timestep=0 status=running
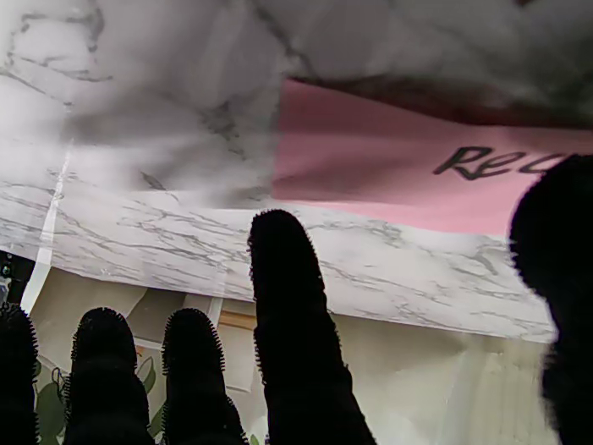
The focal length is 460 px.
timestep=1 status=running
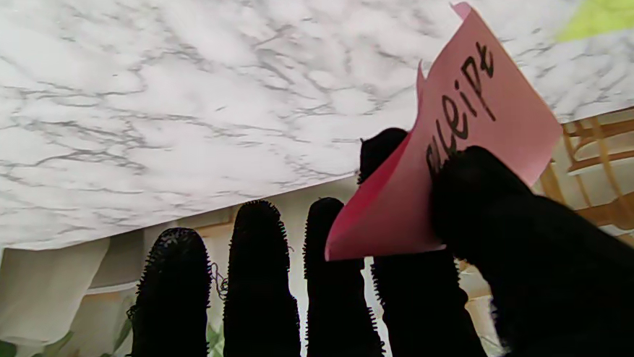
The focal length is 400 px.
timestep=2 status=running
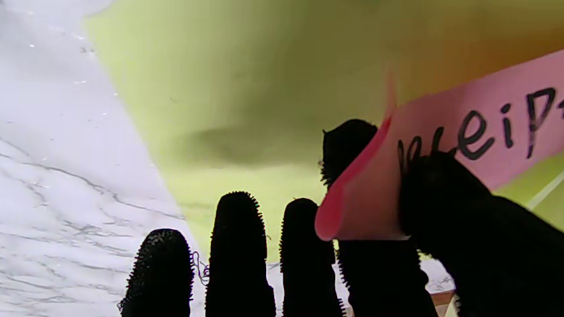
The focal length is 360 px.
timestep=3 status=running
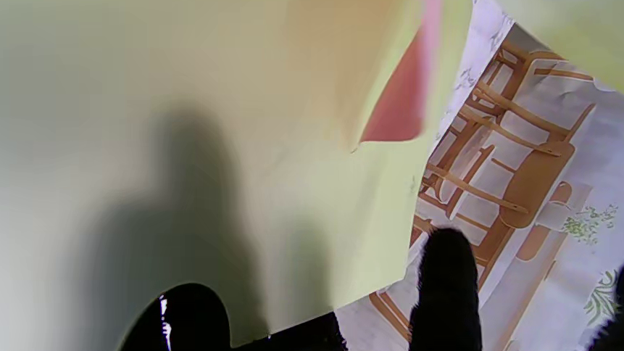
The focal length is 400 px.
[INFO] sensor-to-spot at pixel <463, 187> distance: 654 mm
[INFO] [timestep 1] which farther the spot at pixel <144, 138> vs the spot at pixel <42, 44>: the spot at pixel <144, 138>
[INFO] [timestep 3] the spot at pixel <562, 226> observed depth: 574 mm
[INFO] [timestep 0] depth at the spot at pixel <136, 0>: 75 mm
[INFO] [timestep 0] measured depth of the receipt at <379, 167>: 130 mm
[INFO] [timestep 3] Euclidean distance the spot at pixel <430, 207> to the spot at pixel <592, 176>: 250 mm
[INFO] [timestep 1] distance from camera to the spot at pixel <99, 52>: 215 mm
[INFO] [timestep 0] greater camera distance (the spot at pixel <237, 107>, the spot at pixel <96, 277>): the spot at pixel <96, 277>
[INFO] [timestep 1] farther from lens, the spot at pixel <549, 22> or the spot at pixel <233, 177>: the spot at pixel <233, 177>
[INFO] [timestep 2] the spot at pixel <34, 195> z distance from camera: 178 mm
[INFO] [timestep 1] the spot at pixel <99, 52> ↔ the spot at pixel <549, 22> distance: 265 mm
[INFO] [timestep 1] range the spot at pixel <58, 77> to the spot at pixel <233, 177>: 220 mm
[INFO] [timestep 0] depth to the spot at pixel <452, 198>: 145 mm
